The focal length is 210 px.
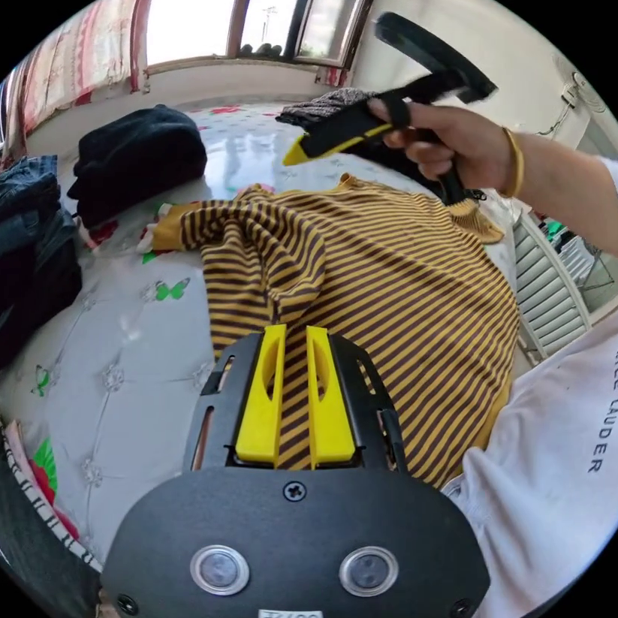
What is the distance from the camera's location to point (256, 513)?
0.116 ft

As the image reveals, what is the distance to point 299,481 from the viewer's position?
4.4 centimetres

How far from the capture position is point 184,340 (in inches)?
7.78

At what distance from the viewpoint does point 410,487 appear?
4.2cm

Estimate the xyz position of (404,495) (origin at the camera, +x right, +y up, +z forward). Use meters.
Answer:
(0.027, -0.050, 0.040)

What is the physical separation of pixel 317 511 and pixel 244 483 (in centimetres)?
2.1

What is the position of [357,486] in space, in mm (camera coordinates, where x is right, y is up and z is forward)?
(13, -47, 43)

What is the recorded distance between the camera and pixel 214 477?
42 mm

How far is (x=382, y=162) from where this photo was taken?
0.640 m

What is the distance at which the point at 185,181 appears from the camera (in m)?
0.367

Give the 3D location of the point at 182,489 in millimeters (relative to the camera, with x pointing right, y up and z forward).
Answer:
(-35, -48, 38)

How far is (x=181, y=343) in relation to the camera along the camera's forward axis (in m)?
0.196

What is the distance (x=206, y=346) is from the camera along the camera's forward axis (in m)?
0.206
